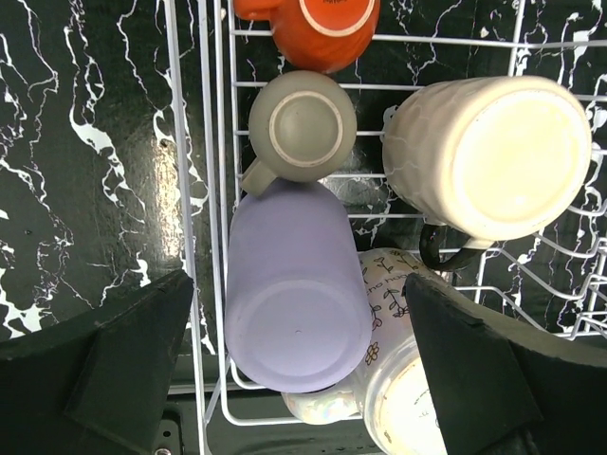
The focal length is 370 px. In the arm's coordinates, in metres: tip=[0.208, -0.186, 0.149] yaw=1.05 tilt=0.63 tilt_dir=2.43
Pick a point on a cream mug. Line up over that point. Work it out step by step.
Cream mug: at (487, 154)
Where the gripper would land: (300, 278)
Gap right in the image ≈ 0.095 m
Gap up in the image ≈ 0.050 m
Image right, in the arm's axes = (cos(yaw), sin(yaw)) = (cos(1.05), sin(1.05)) = (0.498, 0.867)
Image up, in the arm's axes = (-sin(yaw), cos(yaw)) = (-0.867, 0.498)
Move = gap right × image right + gap up × image up = 0.095 × (0.498, 0.867) + 0.050 × (-0.867, 0.498) = (0.004, 0.107) m
New position = tip + move = (0.208, -0.186) + (0.004, 0.107) = (0.212, -0.079) m
Distance to move = √(0.004² + 0.107²) = 0.107 m
Lined up already (within 0.02 m)? 0.107 ≥ 0.02, so no
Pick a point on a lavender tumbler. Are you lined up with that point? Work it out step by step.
Lavender tumbler: at (298, 315)
Where the gripper would land: (300, 278)
Gap right in the image ≈ -0.001 m
Gap up in the image ≈ -0.012 m
Image right, in the arm's axes = (cos(yaw), sin(yaw)) = (cos(1.05), sin(1.05)) = (0.498, 0.867)
Image up, in the arm's axes = (-sin(yaw), cos(yaw)) = (-0.867, 0.498)
Move = gap right × image right + gap up × image up = -0.001 × (0.498, 0.867) + (-0.012) × (-0.867, 0.498) = (0.010, -0.007) m
New position = tip + move = (0.208, -0.186) + (0.010, -0.007) = (0.218, -0.193) m
Distance to move = √(0.010² + (-0.007)²) = 0.012 m
Lined up (within 0.02 m)? 0.012 < 0.02, so yes
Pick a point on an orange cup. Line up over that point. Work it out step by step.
Orange cup: at (321, 35)
Where the gripper would land: (300, 278)
Gap right in the image ≈ 0.017 m
Gap up in the image ≈ 0.107 m
Image right, in the arm's axes = (cos(yaw), sin(yaw)) = (cos(1.05), sin(1.05)) = (0.498, 0.867)
Image up, in the arm's axes = (-sin(yaw), cos(yaw)) = (-0.867, 0.498)
Move = gap right × image right + gap up × image up = 0.017 × (0.498, 0.867) + 0.107 × (-0.867, 0.498) = (-0.084, 0.068) m
New position = tip + move = (0.208, -0.186) + (-0.084, 0.068) = (0.124, -0.118) m
Distance to move = √((-0.084)² + 0.068²) = 0.108 m
Lined up already (within 0.02 m)? 0.108 ≥ 0.02, so no
